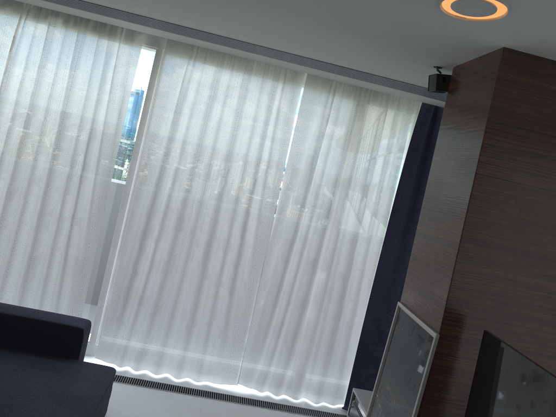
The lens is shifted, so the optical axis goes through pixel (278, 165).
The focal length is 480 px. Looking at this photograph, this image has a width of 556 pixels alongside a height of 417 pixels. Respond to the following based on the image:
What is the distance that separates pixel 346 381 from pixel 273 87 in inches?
96.5

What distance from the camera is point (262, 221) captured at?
379cm

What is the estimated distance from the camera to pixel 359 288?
3.87 meters

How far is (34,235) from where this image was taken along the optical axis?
3633mm

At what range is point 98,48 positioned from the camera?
3677 millimetres

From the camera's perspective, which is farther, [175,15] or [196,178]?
[196,178]

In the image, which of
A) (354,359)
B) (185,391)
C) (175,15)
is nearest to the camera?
(175,15)

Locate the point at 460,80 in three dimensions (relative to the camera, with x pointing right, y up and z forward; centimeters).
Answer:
(97, 45, 256)

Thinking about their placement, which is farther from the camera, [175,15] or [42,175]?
[42,175]

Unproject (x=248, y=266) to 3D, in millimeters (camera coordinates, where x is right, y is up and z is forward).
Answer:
(-234, -800, 3791)

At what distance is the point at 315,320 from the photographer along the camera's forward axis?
3.83 metres

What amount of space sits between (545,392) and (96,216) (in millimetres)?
3127

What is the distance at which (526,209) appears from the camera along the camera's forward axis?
2.22 meters

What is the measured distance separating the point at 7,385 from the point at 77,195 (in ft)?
4.73

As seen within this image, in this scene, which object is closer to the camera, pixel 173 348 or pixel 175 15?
pixel 175 15

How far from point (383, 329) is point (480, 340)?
1733 mm

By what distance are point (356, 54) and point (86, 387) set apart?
2503 millimetres

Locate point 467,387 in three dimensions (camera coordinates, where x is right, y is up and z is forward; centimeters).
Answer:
(87, -102, 220)

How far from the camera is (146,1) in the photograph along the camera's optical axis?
2.79 metres

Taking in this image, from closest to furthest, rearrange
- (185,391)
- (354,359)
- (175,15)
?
(175,15) < (185,391) < (354,359)

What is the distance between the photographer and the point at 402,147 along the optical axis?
386 cm

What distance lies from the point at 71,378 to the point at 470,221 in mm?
2395

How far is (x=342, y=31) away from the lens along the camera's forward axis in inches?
98.9
